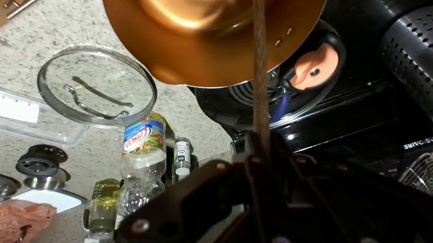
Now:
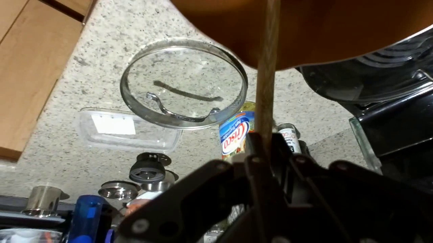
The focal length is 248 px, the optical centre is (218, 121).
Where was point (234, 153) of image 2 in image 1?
[134, 151]
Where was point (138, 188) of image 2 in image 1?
[18, 185]
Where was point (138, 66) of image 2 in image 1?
[61, 60]
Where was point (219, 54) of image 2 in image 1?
[138, 68]
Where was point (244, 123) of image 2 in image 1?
[147, 128]
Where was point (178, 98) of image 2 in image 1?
[92, 96]
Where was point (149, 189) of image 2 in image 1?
[33, 187]
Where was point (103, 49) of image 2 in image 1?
[31, 37]
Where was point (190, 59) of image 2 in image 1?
[112, 66]
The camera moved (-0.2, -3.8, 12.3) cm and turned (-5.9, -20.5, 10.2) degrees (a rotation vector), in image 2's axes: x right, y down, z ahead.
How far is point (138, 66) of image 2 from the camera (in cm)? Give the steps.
Match in image 1: (61, 60)
Lens distortion: small
Corrected for the turn = (61, 60) rotated by (5.9, 20.5, -10.2) degrees = (155, 61)
Disparity in x = 155 - 138 = 17 px
Pixels from centre = 155 - 218 = -63 px
Depth = (focal length × move right - pixels from centre × move ahead) / disparity = (248 × (-0.2) - (-63) × 12.3) / 17 = (-49.6 - (-774.9)) / 17 = 725.3 / 17 = 42.7 cm
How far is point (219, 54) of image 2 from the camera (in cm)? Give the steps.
Match in image 1: (138, 68)
Lens distortion: small
Corrected for the turn = (138, 68) rotated by (5.9, 20.5, -10.2) degrees = (218, 51)
Disparity in y = 51 - 54 = -3 px, too small to triangulate
Depth by eye ≈ 39.1 cm
